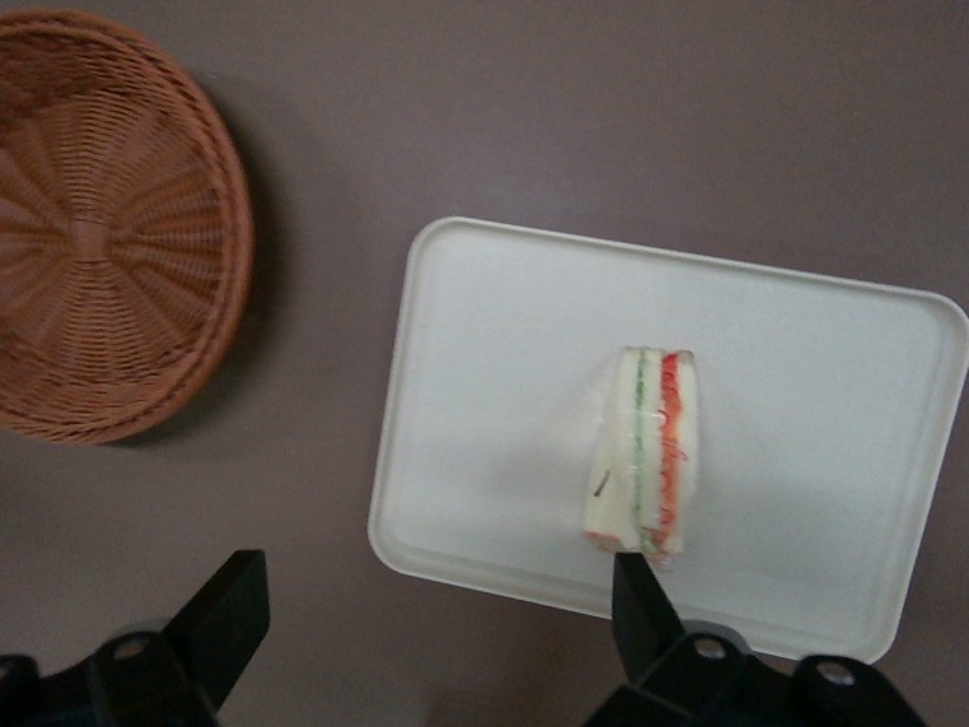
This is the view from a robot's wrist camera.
Query: how far from the cream tray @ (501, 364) are the gripper tips right now
[a] 18.3 cm
[b] 39.9 cm
[c] 27.0 cm
[d] 12.4 cm
Result: [c] 27.0 cm
Query: How far into the scene is the reddish-brown basket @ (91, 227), counting from the camera?
[a] 89.3 cm
[b] 180.3 cm
[c] 21.9 cm
[d] 44.3 cm
Result: [d] 44.3 cm
Query: The reddish-brown basket relative to the end effector axis, up/down, as seen from the wrist camera?
[a] up: 11.3 cm
[b] down: 11.3 cm
Result: [a] up: 11.3 cm
Query: How far is the sandwich in front of your fingers, counting only the gripper's forward direction?
[a] 7.5 cm
[b] 16.1 cm
[c] 10.9 cm
[d] 23.6 cm
Result: [d] 23.6 cm
Query: How far left or right of the fingertips is the sandwich?
[a] left: 12.6 cm
[b] right: 12.6 cm
Result: [b] right: 12.6 cm
